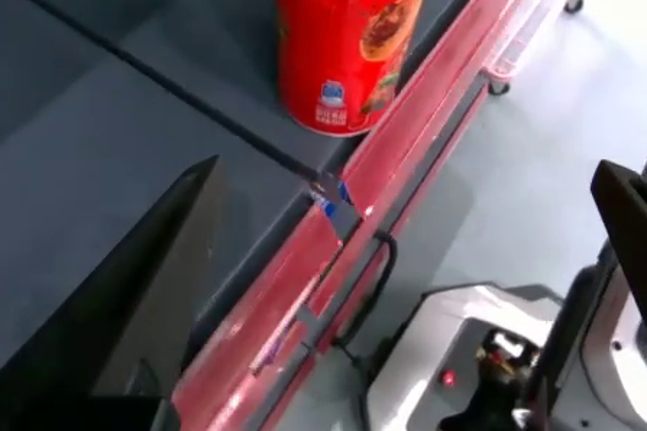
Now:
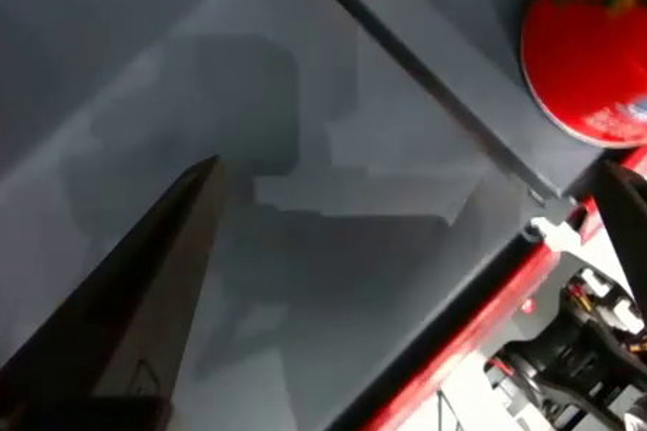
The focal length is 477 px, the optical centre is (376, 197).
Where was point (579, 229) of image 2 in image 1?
[340, 182]
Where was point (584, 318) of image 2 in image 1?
[506, 380]
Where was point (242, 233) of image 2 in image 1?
[101, 218]
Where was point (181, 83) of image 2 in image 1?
[51, 131]
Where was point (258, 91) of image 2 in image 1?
[107, 130]
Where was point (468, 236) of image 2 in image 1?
[263, 195]
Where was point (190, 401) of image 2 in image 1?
hidden
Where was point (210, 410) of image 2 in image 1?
hidden
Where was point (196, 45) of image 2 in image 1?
[61, 108]
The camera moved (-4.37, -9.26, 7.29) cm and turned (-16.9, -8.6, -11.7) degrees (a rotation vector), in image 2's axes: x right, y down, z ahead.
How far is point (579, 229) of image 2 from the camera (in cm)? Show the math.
Match in image 1: (340, 182)
Lens distortion: small
With the camera's turn undone = (340, 182) rotated by (16.9, 8.6, 11.7) degrees = (431, 36)
Parallax in y = 36 - 229 = -193 px
Pixels from centre = 36 - 197 = -161 px
Depth = (focal length * move down - pixels from centre * move ahead) / parallax = (477 * (-9.26) - (-161) * 7.29) / (-193) = (-4417.02 - (-1173.69)) / (-193) = -3243.33 / (-193) = 16.8 cm
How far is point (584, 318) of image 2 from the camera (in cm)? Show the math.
Match in image 1: (506, 380)
Lens distortion: small
With the camera's turn undone = (506, 380) rotated by (16.9, 8.6, 11.7) degrees = (548, 265)
Parallax in y = 265 - 318 = -53 px
Pixels from centre = 265 - 197 = 68 px
Depth = (focal length * move down - pixels from centre * move ahead) / parallax = (477 * (-9.26) - 68 * 7.29) / (-53) = (-4417.02 - 495.72) / (-53) = -4912.74 / (-53) = 92.7 cm
